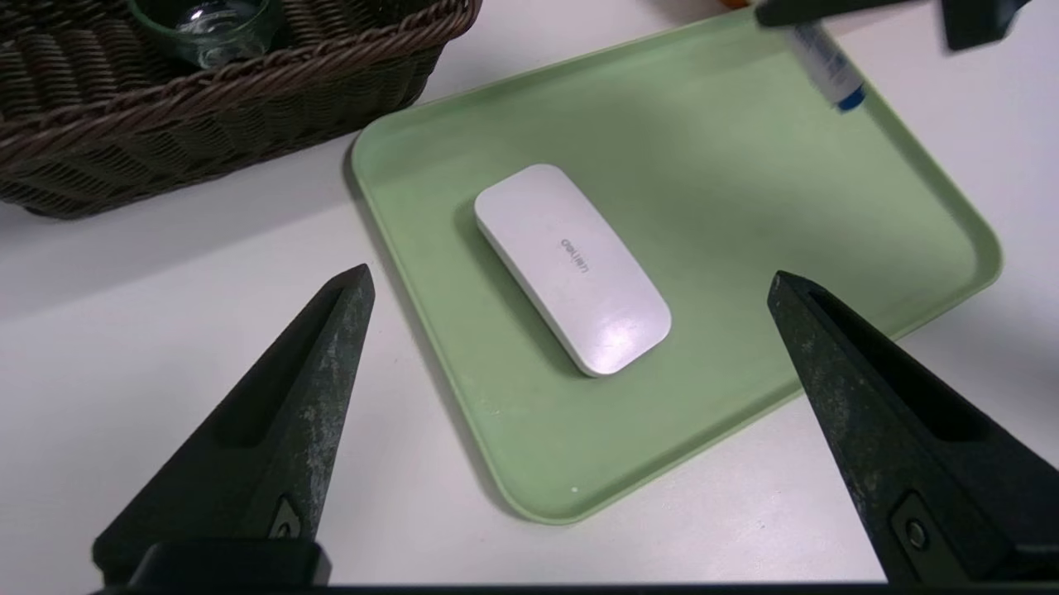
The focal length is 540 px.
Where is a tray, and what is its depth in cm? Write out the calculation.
Pixel: (745, 207)
Edge pixels: (575, 58), (771, 407)
Size in pixels = √((771 - 575)² + (407 - 58)²) = 400 px
True size ≈ 27.0 cm
Depth = focal length · true size / size in pixels = 540 · 27.0 / 400 = 36.5 cm
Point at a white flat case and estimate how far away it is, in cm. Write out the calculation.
Pixel: (571, 266)
Edge pixels: (509, 177), (638, 357)
Size in pixels = √((638 - 509)² + (357 - 177)²) = 221 px
True size ≈ 12.9 cm
Depth = focal length · true size / size in pixels = 540 · 12.9 / 221 = 31.5 cm
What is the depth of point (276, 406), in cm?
8.0
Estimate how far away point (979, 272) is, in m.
0.363
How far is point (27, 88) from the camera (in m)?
0.317
